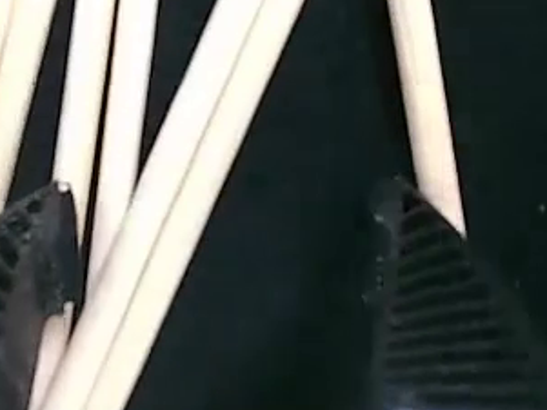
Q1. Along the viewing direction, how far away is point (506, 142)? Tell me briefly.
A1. It's about 13.6 centimeters away.

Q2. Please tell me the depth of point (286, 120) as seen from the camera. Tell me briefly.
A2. Estimated at 13.1 centimeters.

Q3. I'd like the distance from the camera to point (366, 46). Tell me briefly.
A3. I'd say 13.0 centimeters.

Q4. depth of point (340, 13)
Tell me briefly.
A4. It's about 12.8 centimeters away.

